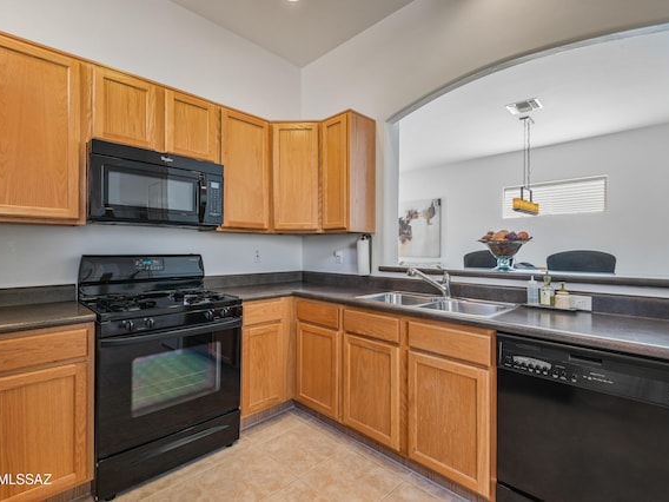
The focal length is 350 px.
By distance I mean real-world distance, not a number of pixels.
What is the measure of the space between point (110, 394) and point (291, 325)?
1247 mm

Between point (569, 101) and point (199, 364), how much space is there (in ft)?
14.3

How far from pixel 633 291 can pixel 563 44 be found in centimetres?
140

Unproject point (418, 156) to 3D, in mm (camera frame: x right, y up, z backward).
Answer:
(1441, 1633, -5996)

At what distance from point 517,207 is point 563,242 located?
133 centimetres

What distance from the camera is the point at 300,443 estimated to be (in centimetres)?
228

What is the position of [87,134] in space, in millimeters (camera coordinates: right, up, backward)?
(-1418, 667, -1961)

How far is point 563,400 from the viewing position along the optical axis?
4.77ft

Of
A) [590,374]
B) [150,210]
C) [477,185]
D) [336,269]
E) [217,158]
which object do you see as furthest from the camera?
[477,185]

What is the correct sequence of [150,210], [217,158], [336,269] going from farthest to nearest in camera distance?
1. [336,269]
2. [217,158]
3. [150,210]

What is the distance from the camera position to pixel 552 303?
1.92m

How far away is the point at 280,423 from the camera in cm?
253

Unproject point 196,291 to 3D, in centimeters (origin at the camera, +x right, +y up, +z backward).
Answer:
(-99, -29, -246)

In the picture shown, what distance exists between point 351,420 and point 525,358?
122 cm

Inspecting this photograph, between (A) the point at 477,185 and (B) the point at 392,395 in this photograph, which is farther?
(A) the point at 477,185

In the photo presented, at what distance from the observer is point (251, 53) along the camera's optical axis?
10.3 ft

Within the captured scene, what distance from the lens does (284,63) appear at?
3425 millimetres

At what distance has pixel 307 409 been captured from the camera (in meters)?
2.66

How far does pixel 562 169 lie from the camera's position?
529 cm

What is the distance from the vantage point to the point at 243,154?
2.74 m

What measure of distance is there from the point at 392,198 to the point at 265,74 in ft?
5.57

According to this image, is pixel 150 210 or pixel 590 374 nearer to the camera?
pixel 590 374

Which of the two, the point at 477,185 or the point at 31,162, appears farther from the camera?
the point at 477,185
